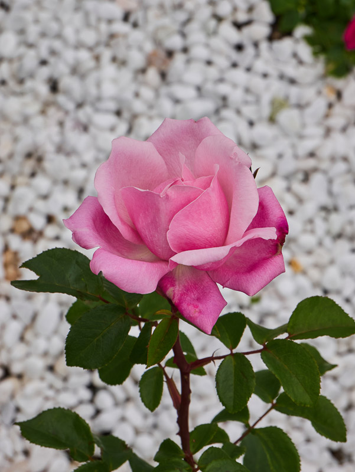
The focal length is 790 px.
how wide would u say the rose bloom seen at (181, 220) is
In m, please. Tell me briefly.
The width of the rose bloom seen at (181, 220) is 0.087m.
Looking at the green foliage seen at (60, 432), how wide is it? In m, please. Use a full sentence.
The physical width of the green foliage seen at (60, 432) comes out to 0.022m.
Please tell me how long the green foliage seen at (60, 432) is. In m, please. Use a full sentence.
From one end to the other, the green foliage seen at (60, 432) is roughly 0.043m.
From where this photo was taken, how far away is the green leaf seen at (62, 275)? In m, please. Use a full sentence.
The photo places the green leaf seen at (62, 275) at a depth of 0.368m.
